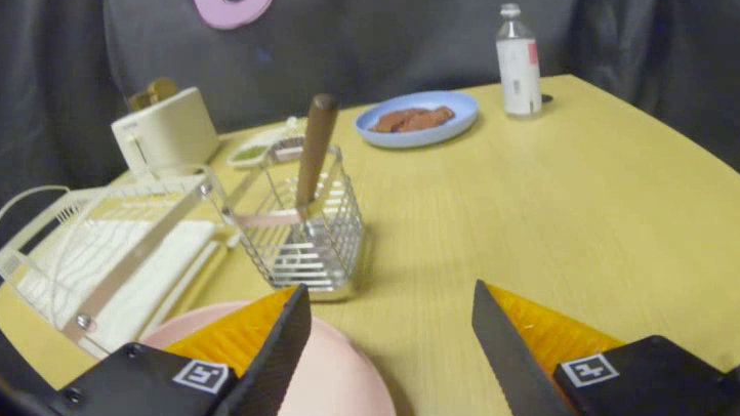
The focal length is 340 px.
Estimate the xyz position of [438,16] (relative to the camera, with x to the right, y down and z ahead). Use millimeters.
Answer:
(151, -499, 639)

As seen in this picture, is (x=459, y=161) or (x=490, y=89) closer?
(x=459, y=161)

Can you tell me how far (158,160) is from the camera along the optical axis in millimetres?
505

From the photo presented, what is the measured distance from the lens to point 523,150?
372mm

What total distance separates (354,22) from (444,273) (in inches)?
28.39

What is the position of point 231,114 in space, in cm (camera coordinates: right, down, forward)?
(-40.5, -29.3, 87.0)

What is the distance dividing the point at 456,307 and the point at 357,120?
1.304ft

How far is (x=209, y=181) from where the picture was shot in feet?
1.103

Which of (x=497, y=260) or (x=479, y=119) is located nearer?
(x=497, y=260)

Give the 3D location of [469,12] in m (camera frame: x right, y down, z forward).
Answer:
(0.220, -0.499, 0.608)

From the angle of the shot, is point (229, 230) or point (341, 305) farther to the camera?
point (229, 230)

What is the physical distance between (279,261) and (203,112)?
56.5 cm

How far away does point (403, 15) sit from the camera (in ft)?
2.150

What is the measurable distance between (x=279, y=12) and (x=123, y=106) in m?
0.613

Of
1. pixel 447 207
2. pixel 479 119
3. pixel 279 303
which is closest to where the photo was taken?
pixel 279 303

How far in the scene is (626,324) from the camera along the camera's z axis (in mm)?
152

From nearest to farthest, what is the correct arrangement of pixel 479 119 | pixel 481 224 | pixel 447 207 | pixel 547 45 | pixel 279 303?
pixel 279 303, pixel 481 224, pixel 447 207, pixel 479 119, pixel 547 45

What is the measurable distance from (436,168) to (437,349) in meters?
0.252

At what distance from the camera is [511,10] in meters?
0.347

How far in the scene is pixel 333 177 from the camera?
0.715ft

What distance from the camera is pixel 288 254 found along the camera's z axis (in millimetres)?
239

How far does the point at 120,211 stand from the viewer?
48.6 cm

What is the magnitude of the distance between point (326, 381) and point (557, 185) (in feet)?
0.924
